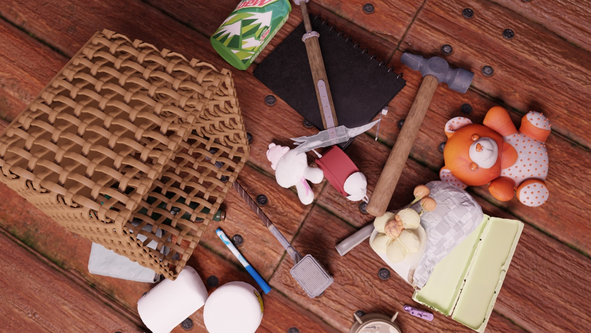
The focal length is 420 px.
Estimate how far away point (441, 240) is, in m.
0.622
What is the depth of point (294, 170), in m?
0.726
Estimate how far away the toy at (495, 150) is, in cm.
71.2
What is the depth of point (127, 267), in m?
0.707
